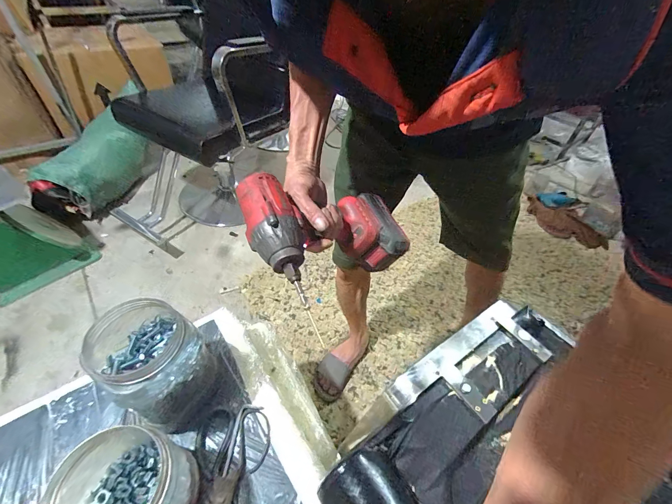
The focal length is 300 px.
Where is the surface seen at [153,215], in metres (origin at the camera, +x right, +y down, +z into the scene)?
(-0.776, -0.153, 1.292)

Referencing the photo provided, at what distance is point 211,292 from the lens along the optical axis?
122.7 centimetres

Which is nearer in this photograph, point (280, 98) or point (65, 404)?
point (65, 404)

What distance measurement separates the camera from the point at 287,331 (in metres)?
1.088

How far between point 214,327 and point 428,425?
0.411m

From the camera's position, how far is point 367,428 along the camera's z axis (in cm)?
61.6

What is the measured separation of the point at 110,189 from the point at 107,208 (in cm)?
9.3

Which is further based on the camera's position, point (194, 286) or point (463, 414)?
point (194, 286)

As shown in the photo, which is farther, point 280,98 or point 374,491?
point 280,98

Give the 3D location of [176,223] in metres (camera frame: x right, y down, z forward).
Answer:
(-0.753, -0.134, 1.436)

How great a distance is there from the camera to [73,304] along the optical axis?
116.4cm

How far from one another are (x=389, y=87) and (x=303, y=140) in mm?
217

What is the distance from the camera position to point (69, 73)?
1429 mm

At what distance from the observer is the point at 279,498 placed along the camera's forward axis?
42.2 centimetres

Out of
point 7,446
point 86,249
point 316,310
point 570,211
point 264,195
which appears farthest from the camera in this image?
point 570,211

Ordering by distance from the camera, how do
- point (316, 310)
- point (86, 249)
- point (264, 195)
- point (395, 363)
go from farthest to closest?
1. point (86, 249)
2. point (316, 310)
3. point (395, 363)
4. point (264, 195)

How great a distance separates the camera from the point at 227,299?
3.935 feet

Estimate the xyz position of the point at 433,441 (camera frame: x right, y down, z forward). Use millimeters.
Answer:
(139, 271, 435)

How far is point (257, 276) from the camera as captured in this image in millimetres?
1236

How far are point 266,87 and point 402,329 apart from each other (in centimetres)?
110.0

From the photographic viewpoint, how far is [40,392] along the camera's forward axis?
37.11 inches

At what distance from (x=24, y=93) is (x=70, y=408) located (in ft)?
5.087

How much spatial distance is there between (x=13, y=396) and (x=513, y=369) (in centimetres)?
137.1
